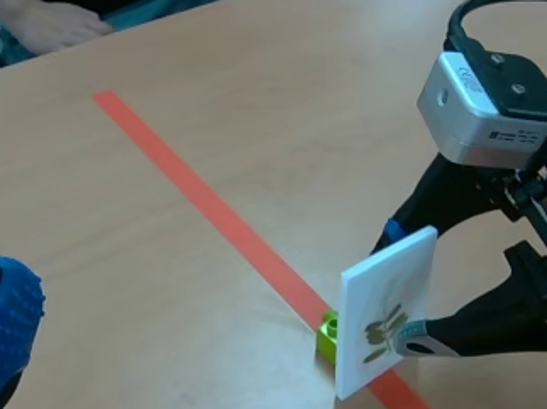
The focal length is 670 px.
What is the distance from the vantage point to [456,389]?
1.223 ft

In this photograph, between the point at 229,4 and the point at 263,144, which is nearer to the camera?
the point at 263,144

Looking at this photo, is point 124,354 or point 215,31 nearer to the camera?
point 124,354

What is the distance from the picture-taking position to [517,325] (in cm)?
27.8

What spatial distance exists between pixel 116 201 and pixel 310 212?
14.5 cm

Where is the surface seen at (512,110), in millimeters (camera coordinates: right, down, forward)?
(87, -34, 249)

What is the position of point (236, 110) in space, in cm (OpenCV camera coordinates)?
(-3.3, -8.1, 58.5)

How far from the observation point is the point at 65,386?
373 mm

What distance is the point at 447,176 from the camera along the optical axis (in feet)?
1.10

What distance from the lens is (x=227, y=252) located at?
45.4 centimetres

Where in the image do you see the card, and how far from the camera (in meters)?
[383,298], 0.336 meters

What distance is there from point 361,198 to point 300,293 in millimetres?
105

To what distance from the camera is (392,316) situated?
13.71 inches

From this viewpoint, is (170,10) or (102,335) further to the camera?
(170,10)

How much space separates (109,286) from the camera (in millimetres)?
431

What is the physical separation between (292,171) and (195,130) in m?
0.10

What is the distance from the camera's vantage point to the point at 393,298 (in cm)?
34.2

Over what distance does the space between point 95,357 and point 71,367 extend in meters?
0.01
